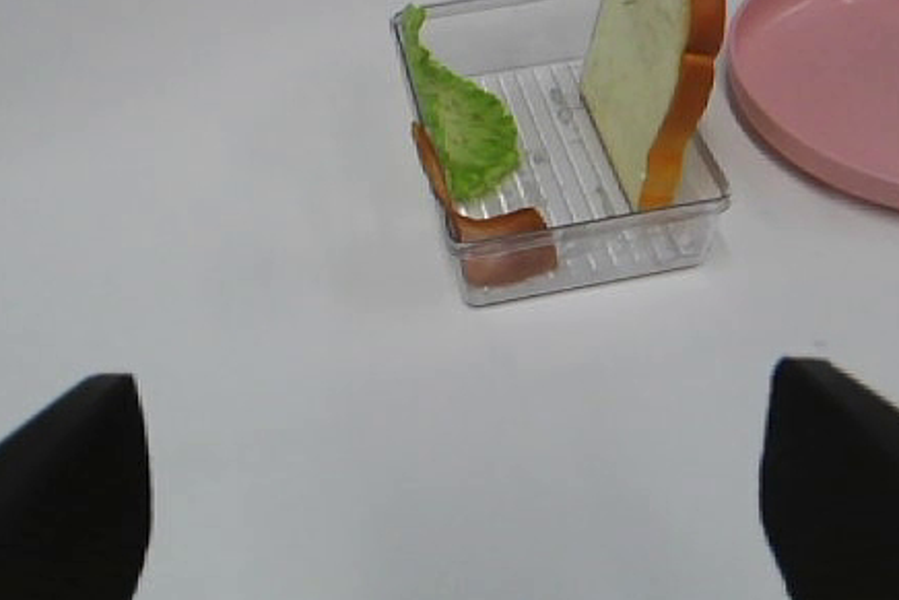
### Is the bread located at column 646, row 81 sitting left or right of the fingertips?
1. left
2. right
2.

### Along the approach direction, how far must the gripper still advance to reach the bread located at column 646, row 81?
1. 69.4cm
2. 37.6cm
2.

